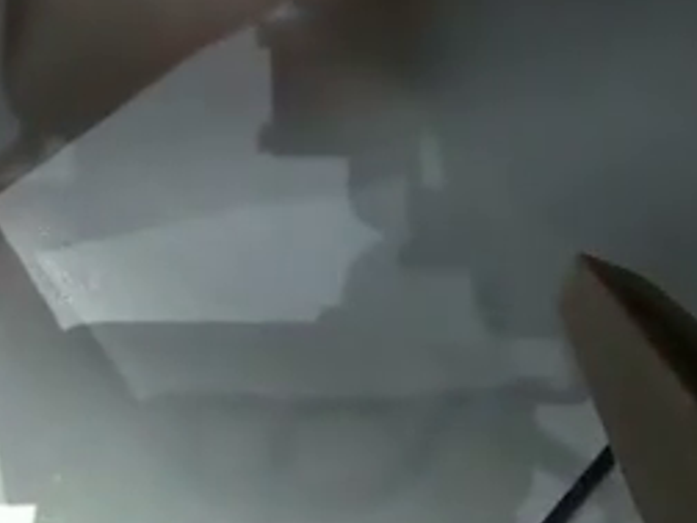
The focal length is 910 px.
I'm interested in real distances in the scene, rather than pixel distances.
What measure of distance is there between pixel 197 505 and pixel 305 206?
2.35 inches

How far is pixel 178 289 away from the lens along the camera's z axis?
6.61 inches

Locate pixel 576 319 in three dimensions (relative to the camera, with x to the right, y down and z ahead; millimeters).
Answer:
(29, 8, 128)

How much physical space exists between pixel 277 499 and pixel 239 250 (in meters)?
0.05

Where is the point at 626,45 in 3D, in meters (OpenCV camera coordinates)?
(0.052, -0.041, 0.192)

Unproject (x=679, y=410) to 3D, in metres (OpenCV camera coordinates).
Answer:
(0.034, 0.016, 0.105)

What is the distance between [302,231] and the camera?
174 mm

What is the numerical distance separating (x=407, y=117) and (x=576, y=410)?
0.06 metres

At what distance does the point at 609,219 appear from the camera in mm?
188

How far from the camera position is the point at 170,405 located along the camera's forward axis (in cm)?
16.6

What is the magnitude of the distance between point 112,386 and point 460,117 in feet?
0.27

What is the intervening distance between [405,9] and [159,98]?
0.05 metres

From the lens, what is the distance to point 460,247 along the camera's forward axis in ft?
0.59

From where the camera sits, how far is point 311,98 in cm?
17.7

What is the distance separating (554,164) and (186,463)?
0.09 meters

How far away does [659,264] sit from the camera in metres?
0.19

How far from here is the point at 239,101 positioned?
173 mm

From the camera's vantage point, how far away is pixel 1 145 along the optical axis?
161mm
